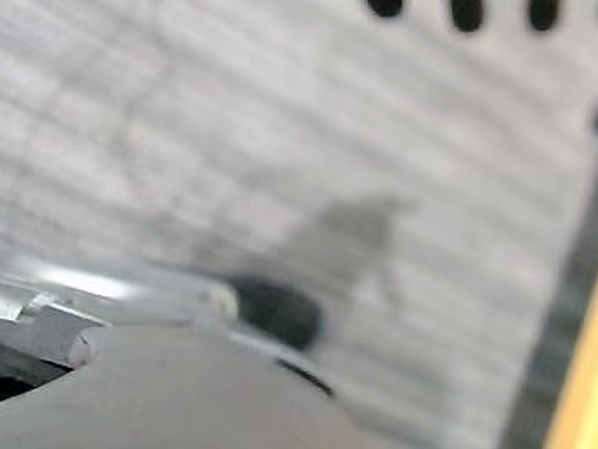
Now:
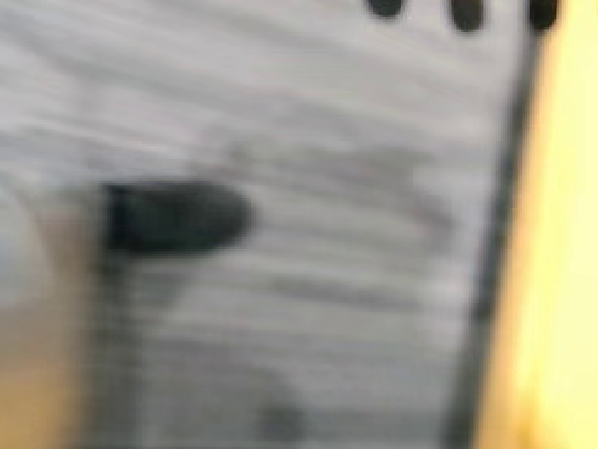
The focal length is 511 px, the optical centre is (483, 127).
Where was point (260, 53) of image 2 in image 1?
[327, 180]
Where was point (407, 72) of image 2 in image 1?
[451, 218]
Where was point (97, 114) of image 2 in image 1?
[174, 215]
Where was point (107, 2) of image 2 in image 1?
[211, 115]
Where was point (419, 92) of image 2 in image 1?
[458, 239]
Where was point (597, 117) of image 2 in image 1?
out of view
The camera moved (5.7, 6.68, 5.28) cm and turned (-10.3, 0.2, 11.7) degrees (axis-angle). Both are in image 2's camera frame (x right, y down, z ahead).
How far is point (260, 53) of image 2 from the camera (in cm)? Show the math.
Match in image 1: (327, 180)
Lens distortion: small
With the camera's turn undone = (327, 180) rotated by (10.3, -0.2, -11.7) degrees = (331, 119)
Shift in x = 331 - 260 = 71 px
Pixels from centre = 331 - 483 = -152 px
Depth = (focal length · move right - pixels from centre · move ahead) / shift = (511 · 5.7 - (-152) · 5.28) / 71 = (2912.7 - (-802.56)) / 71 = 3715.26 / 71 = 52.3 cm
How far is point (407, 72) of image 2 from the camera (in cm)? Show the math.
Match in image 1: (451, 218)
Lens distortion: small
With the camera's turn undone = (451, 218) rotated by (10.3, -0.2, -11.7) degrees = (459, 131)
Shift in y = 131 - 72 = 59 px
Pixels from centre = 131 - 127 = 4 px
Depth = (focal length · move down - pixels from centre · move ahead) / shift = (511 · 6.68 - 4 · 5.28) / 59 = (3413.48 - 21.12) / 59 = 3392.36 / 59 = 57.5 cm
